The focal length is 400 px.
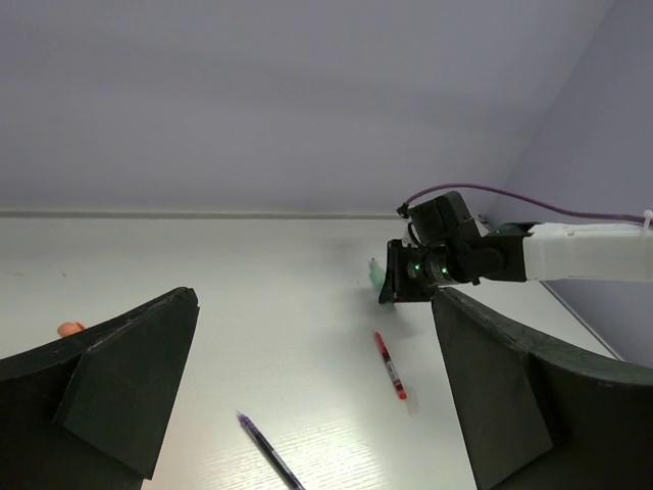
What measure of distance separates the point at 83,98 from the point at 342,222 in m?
0.508

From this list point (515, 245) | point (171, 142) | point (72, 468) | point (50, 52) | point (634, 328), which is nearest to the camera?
point (72, 468)

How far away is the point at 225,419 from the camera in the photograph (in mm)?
466

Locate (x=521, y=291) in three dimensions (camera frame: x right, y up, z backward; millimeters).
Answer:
(408, -86, -841)

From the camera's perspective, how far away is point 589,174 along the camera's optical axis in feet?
2.780

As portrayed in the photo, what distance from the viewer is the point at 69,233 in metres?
0.625

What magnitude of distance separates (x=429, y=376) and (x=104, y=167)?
0.629 m

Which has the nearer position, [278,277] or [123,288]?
[123,288]

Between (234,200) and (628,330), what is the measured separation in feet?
2.708

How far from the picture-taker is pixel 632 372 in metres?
0.068

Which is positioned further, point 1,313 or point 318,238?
point 318,238

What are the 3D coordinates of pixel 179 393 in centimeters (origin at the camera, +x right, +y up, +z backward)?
(-18.0, -17.0, -47.4)

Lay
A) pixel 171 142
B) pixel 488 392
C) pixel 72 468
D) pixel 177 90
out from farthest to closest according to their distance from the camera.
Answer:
pixel 171 142 → pixel 177 90 → pixel 488 392 → pixel 72 468

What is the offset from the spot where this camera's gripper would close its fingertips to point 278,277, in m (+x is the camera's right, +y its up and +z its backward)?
(-0.081, -0.028, -0.524)

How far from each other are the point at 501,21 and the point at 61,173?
828mm

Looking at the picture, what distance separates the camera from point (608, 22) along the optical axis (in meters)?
0.806

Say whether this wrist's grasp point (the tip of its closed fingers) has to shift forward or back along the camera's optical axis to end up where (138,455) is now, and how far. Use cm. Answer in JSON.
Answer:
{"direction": "back", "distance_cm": 4.4}

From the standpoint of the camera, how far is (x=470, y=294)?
0.786m

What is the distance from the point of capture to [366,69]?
0.716 metres

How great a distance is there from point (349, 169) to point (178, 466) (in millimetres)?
619

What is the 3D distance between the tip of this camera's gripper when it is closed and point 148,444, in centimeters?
7.0

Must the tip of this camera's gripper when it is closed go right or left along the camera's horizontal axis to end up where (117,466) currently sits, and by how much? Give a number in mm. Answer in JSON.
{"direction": "left", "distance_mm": 45}

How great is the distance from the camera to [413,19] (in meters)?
0.686

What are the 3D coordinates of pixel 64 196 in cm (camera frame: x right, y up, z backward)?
(-45.4, 9.3, -67.8)

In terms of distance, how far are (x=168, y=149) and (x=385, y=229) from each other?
46.5cm

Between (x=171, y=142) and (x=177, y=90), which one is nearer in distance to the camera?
(x=177, y=90)

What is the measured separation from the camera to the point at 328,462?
18.08 inches
